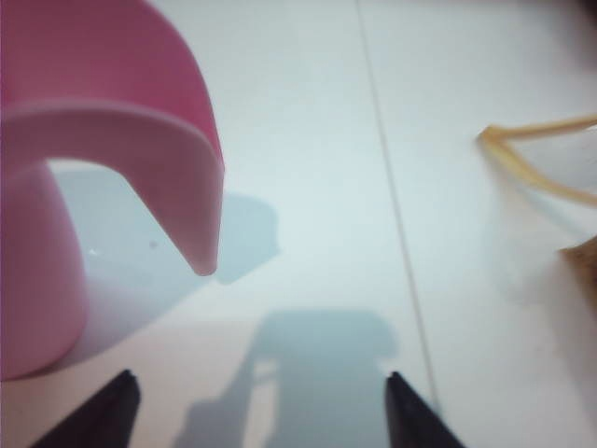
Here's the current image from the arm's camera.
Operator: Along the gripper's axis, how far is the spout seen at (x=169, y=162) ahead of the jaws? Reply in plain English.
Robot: Along the tool axis, the spout seen at (x=169, y=162) sits beyond the tool tip by 0.05 m.
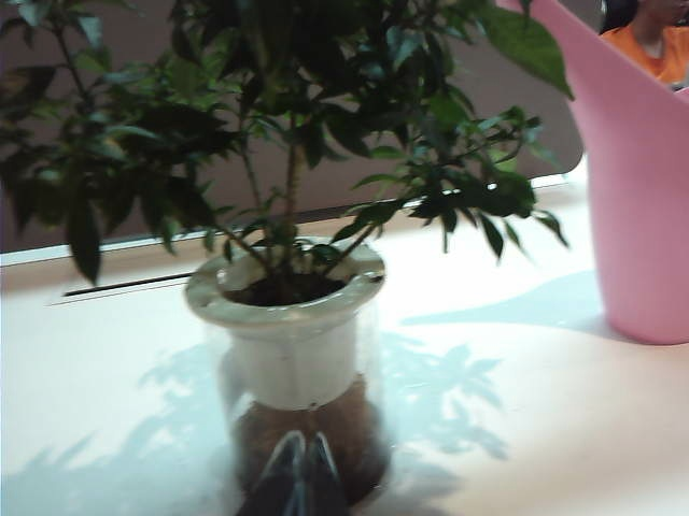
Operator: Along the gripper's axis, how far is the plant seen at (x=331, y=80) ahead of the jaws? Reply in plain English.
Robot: Along the tool axis, the plant seen at (x=331, y=80) sits beyond the tool tip by 0.10 m.
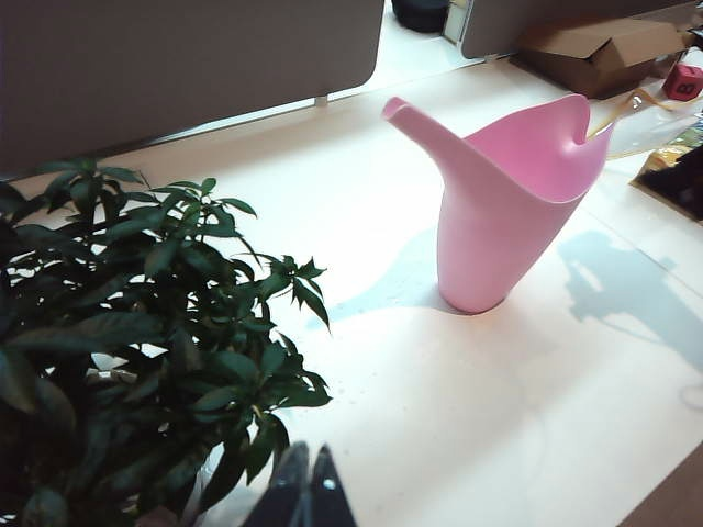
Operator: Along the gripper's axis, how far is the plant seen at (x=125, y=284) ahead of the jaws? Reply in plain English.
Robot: Along the tool axis, the plant seen at (x=125, y=284) sits beyond the tool tip by 0.11 m.
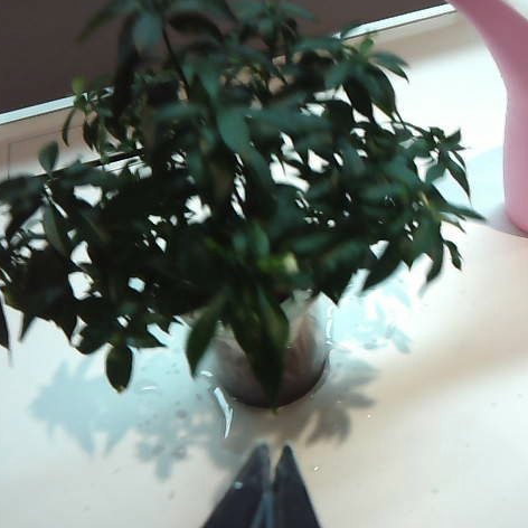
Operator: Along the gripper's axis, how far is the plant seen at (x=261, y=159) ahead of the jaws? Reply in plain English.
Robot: Along the tool axis, the plant seen at (x=261, y=159) sits beyond the tool tip by 0.10 m.
